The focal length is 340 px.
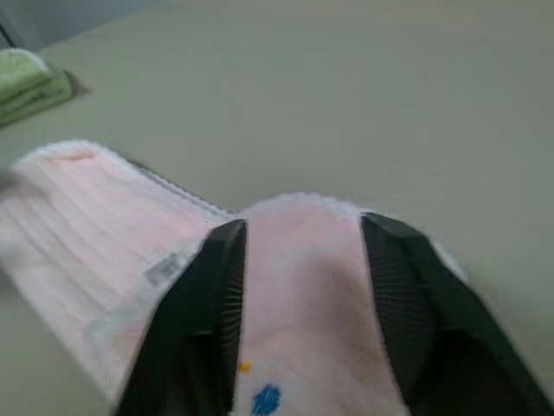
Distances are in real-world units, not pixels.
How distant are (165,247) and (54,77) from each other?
371mm

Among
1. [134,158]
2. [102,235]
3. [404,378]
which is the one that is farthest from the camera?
[134,158]

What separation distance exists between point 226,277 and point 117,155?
274 millimetres

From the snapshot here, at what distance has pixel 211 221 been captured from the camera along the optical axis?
224 mm

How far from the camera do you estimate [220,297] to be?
6.5cm

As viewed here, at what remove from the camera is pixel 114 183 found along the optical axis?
28.3cm

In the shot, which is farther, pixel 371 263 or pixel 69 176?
pixel 69 176

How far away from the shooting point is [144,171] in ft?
0.973

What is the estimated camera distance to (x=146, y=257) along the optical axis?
209mm

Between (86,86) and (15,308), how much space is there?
381mm

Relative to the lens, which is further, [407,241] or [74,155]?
[74,155]

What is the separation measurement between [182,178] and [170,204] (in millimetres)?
39

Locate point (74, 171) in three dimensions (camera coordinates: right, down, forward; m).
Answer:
(-0.176, -0.031, 0.299)

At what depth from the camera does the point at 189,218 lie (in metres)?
0.229

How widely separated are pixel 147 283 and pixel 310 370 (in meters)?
0.105

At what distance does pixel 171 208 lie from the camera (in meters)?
0.242

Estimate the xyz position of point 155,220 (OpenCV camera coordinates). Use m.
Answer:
(-0.080, 0.010, 0.233)

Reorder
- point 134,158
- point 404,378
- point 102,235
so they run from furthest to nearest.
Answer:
point 134,158 → point 102,235 → point 404,378

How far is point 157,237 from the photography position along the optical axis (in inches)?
8.64

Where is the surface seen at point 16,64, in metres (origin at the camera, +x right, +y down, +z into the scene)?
(-0.342, -0.188, 0.451)

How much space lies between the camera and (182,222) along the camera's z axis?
0.227 meters

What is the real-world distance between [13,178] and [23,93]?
186mm

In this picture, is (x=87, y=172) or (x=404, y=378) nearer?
(x=404, y=378)
